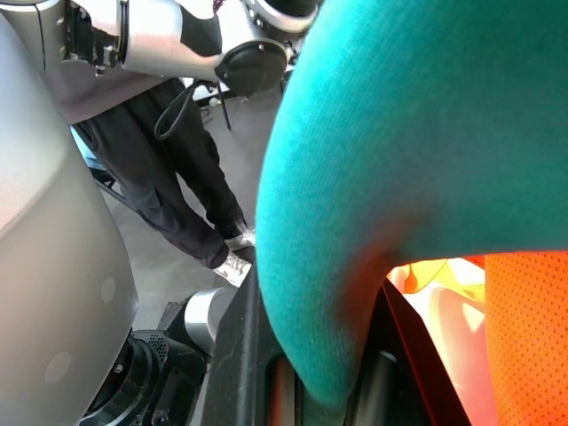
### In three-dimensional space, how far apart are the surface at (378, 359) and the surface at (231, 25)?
Approximately 0.302 meters.

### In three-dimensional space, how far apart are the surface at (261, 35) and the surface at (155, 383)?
Approximately 0.297 meters.

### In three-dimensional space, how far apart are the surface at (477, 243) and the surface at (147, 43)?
Approximately 0.288 meters.

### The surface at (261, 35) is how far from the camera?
Approximately 0.299 meters.

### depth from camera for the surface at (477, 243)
Approximately 0.064 meters.

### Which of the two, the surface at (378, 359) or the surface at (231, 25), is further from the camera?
The surface at (231, 25).

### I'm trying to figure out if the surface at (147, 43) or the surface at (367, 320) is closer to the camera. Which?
The surface at (367, 320).

